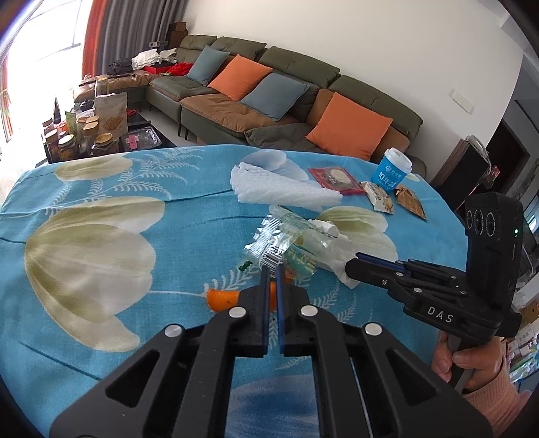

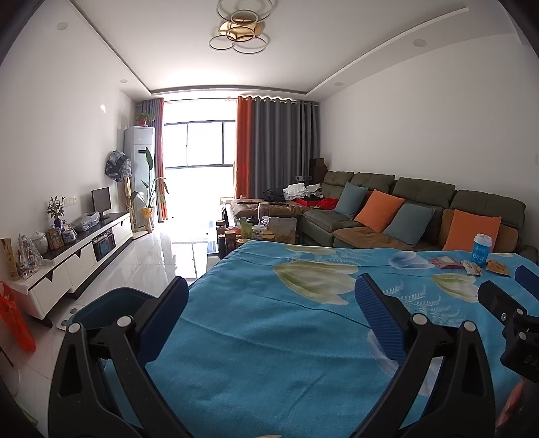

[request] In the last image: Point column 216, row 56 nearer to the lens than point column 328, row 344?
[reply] No.
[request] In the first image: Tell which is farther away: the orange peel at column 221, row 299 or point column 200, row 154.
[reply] Of the orange peel at column 221, row 299 and point column 200, row 154, the more distant from the viewpoint is point column 200, row 154.
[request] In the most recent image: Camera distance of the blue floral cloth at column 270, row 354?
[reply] The distance between the lens and the blue floral cloth at column 270, row 354 is 7 inches.
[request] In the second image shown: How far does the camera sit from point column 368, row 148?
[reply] From where the picture was taken, point column 368, row 148 is about 98 inches away.
